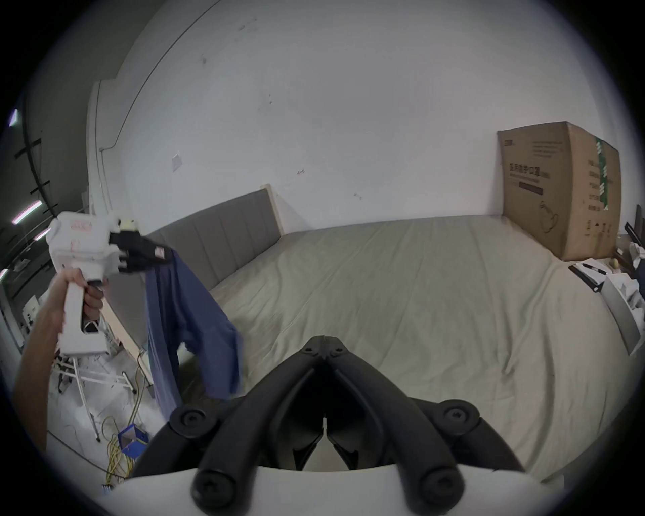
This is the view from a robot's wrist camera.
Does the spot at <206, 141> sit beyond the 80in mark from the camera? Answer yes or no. No.
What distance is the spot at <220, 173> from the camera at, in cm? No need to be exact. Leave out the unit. 137
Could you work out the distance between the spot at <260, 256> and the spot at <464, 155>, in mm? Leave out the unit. 1299
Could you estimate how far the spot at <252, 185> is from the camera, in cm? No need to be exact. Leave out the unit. 132
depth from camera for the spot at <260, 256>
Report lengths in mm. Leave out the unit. 1045
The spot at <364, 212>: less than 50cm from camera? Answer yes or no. No.
